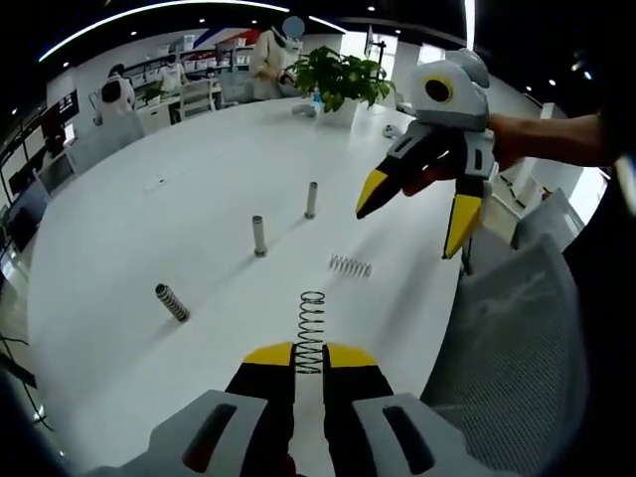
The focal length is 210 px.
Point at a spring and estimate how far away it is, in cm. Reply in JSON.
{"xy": [341, 263], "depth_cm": 26.7}
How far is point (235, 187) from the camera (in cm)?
36.3
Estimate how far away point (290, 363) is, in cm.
8.2
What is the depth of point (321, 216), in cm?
32.7
